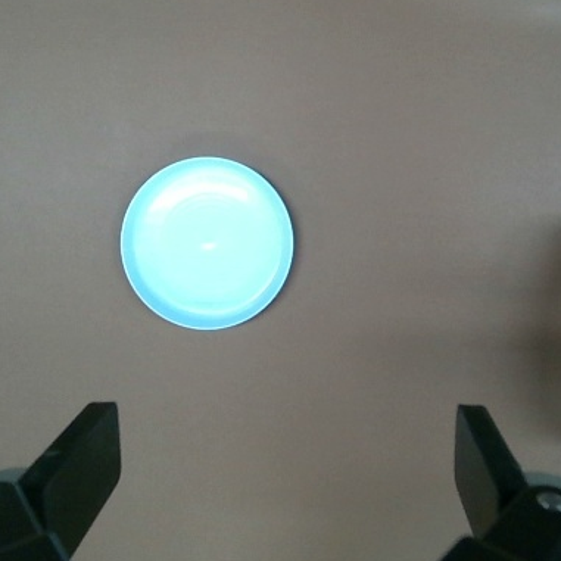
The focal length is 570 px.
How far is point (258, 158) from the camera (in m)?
0.631
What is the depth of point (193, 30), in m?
0.631
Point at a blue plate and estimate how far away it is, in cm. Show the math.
Pixel: (208, 226)
Edges: (121, 243), (292, 243)
Span in pixels = 292 − 121 = 171 px
Physical span ≈ 18.5 cm
Distance = focal length × physical span / span in pixels = 570 × 18.5 / 171 = 61.7 cm
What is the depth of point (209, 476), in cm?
63.2
